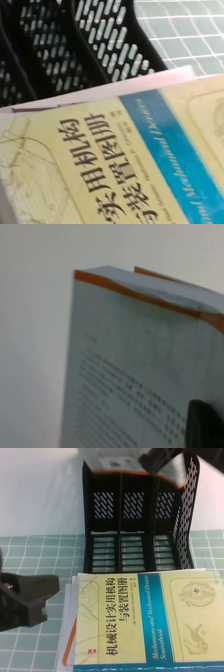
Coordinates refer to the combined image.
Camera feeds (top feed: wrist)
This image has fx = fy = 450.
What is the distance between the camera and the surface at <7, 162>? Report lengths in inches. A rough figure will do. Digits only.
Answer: 10
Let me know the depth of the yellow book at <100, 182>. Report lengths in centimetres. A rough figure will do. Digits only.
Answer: 29
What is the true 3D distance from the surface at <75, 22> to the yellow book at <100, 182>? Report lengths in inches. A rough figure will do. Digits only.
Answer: 10
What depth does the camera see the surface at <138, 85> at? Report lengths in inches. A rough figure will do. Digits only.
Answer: 16
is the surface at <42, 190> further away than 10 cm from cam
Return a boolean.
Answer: true
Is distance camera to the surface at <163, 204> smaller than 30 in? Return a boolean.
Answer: true
